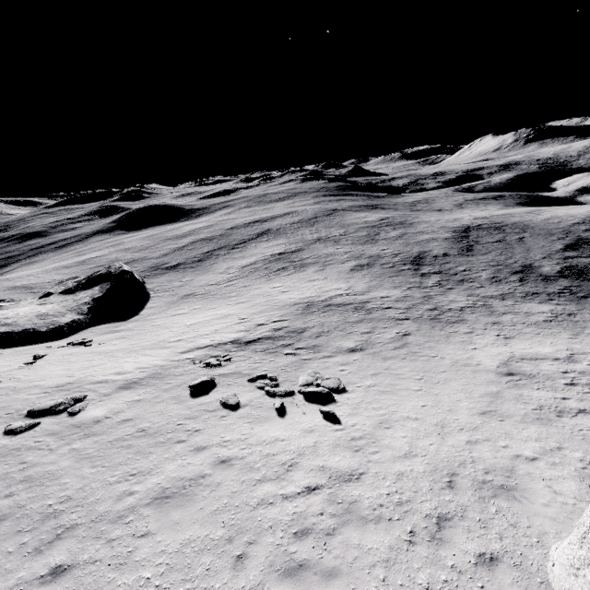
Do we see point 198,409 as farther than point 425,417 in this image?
Yes

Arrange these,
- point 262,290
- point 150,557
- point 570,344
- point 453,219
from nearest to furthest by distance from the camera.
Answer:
point 150,557 < point 570,344 < point 262,290 < point 453,219

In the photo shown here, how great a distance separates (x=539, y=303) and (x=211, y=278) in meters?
42.0

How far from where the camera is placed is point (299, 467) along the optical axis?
9008 mm

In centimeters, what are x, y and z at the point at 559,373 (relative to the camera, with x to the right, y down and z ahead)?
(1353, 404, 1511)

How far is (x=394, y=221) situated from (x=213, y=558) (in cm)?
6440

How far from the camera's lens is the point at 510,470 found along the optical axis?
28.6ft

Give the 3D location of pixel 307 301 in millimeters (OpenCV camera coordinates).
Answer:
(1196, 665, 28359)

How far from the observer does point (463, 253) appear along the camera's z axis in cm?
4044

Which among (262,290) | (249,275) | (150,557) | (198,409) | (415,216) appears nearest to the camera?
(150,557)

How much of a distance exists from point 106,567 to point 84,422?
23.4ft

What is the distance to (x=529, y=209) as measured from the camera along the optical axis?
6875 cm

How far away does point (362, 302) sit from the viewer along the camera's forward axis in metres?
27.0

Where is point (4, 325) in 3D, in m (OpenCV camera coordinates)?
(-27.99, 2.97, 28.39)

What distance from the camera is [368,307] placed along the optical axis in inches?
1019

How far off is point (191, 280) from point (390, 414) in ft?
145

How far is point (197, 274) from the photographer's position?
5275cm

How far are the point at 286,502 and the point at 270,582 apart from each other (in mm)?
1834

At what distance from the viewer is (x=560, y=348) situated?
18.3m

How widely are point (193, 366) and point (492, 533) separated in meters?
15.0

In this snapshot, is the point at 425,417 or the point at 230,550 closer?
the point at 230,550

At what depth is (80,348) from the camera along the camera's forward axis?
75.2 ft

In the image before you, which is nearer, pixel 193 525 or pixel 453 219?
pixel 193 525
